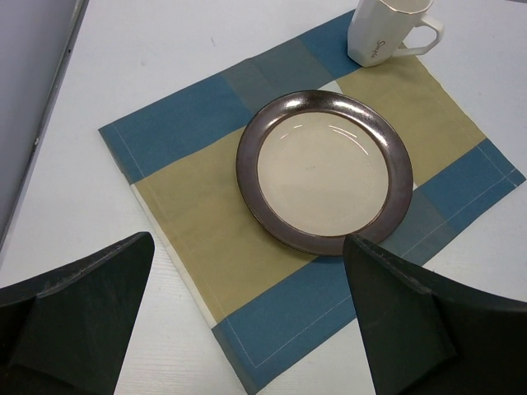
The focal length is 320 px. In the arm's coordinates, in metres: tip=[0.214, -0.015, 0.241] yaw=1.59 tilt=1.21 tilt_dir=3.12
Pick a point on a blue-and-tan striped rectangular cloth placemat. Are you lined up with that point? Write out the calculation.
Blue-and-tan striped rectangular cloth placemat: at (272, 299)
Where the gripper would land, going straight down: (234, 283)
Gap right in the image ~ 0.043 m
Gap up in the image ~ -0.019 m
Image right, in the arm's axes = (cos(yaw), sin(yaw)) = (cos(1.59), sin(1.59)) = (-0.019, 1.000)
Image up, in the arm's axes = (-sin(yaw), cos(yaw)) = (-1.000, -0.019)
Move = gap right * image right + gap up * image up = 0.043 * (-0.019, 1.000) + (-0.019) * (-1.000, -0.019) = (0.018, 0.043) m
Goal = tip + move = (0.214, -0.015) + (0.018, 0.043) = (0.232, 0.028) m
Length of the move = sqrt(0.018**2 + 0.043**2) = 0.047 m
Lined up (within 0.02 m)? 0.047 >= 0.02, so no
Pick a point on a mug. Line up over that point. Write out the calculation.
Mug: at (381, 24)
Where the gripper would land, going straight down: (234, 283)
Gap right in the image ~ 0.175 m
Gap up in the image ~ 0.314 m
Image right, in the arm's axes = (cos(yaw), sin(yaw)) = (cos(1.59), sin(1.59)) = (-0.019, 1.000)
Image up, in the arm's axes = (-sin(yaw), cos(yaw)) = (-1.000, -0.019)
Move = gap right * image right + gap up * image up = 0.175 * (-0.019, 1.000) + 0.314 * (-1.000, -0.019) = (-0.317, 0.169) m
Goal = tip + move = (0.214, -0.015) + (-0.317, 0.169) = (-0.103, 0.154) m
Length of the move = sqrt((-0.317)**2 + 0.169**2) = 0.359 m
Lined up already (within 0.02 m)? 0.359 >= 0.02, so no
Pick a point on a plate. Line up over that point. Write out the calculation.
Plate: at (324, 168)
Where the gripper would land, going straight down: (234, 283)
Gap right in the image ~ 0.112 m
Gap up in the image ~ 0.145 m
Image right, in the arm's axes = (cos(yaw), sin(yaw)) = (cos(1.59), sin(1.59)) = (-0.019, 1.000)
Image up, in the arm's axes = (-sin(yaw), cos(yaw)) = (-1.000, -0.019)
Move = gap right * image right + gap up * image up = 0.112 * (-0.019, 1.000) + 0.145 * (-1.000, -0.019) = (-0.147, 0.109) m
Goal = tip + move = (0.214, -0.015) + (-0.147, 0.109) = (0.067, 0.094) m
Length of the move = sqrt((-0.147)**2 + 0.109**2) = 0.183 m
Lined up already (within 0.02 m)? 0.183 >= 0.02, so no
